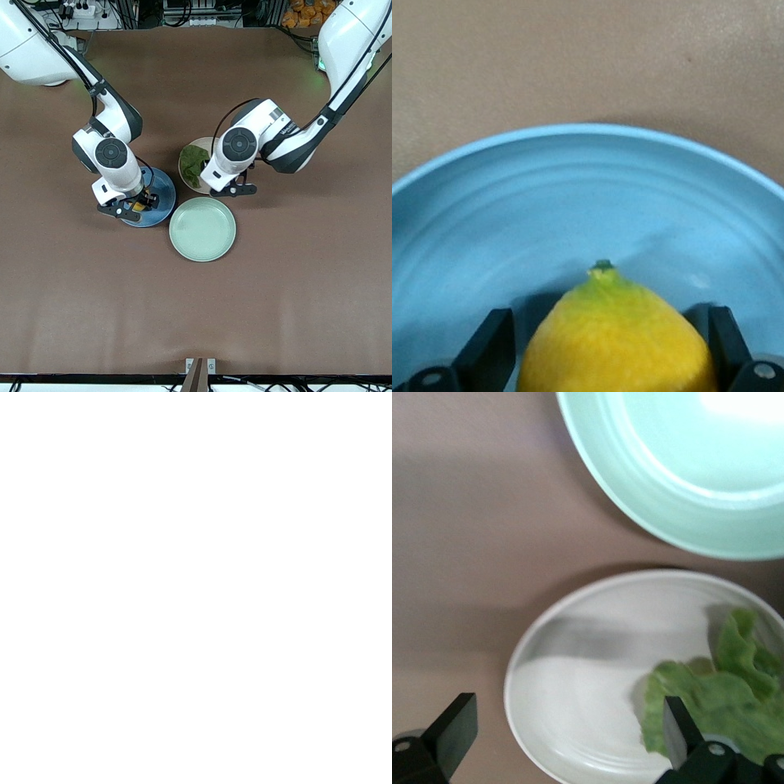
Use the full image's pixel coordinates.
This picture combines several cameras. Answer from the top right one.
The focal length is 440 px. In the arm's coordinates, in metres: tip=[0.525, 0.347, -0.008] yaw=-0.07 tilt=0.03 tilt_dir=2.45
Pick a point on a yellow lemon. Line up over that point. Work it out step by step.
Yellow lemon: at (615, 364)
Going straight down, the gripper lands at: (611, 321)
Gap right in the picture ≈ 0.005 m
Gap up in the picture ≈ 0.012 m (measured in the arm's xy plane; from this camera angle, the point appears below the landing spot)
Picture right, in the arm's axes = (cos(yaw), sin(yaw)) = (cos(-0.07), sin(-0.07)) = (0.998, -0.070)
Picture up, in the arm's axes = (-sin(yaw), cos(yaw)) = (0.070, 0.998)
Move = gap right × picture right + gap up × picture up = 0.005 × (0.998, -0.070) + 0.012 × (0.070, 0.998) = (0.006, 0.012) m
Goal = tip + move = (0.525, 0.347) + (0.006, 0.012) = (0.531, 0.359) m
Length of the move = √(0.006² + 0.012²) = 0.013 m
Lined up before moving (within 0.02 m)? 0.013 < 0.02, so yes
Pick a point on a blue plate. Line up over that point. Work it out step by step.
Blue plate: at (615, 194)
Going straight down, the gripper lands at: (611, 321)
Gap right in the picture ≈ 0.003 m
Gap up in the picture ≈ 0.050 m
Picture right, in the arm's axes = (cos(yaw), sin(yaw)) = (cos(-0.07), sin(-0.07)) = (0.998, -0.070)
Picture up, in the arm's axes = (-sin(yaw), cos(yaw)) = (0.070, 0.998)
Move = gap right × picture right + gap up × picture up = 0.003 × (0.998, -0.070) + 0.050 × (0.070, 0.998) = (0.006, 0.050) m
Goal = tip + move = (0.525, 0.347) + (0.006, 0.050) = (0.531, 0.397) m
Length of the move = √(0.006² + 0.050²) = 0.050 m
Lined up before moving (within 0.02 m)? 0.050 ≥ 0.02, so no
